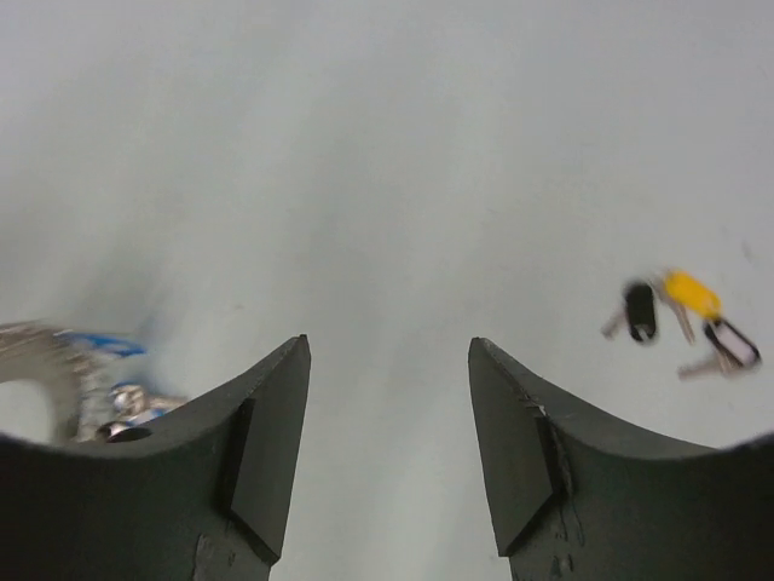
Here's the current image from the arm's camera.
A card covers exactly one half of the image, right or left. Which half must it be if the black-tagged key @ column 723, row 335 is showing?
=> left
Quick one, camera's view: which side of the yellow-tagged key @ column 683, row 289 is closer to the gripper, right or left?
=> left
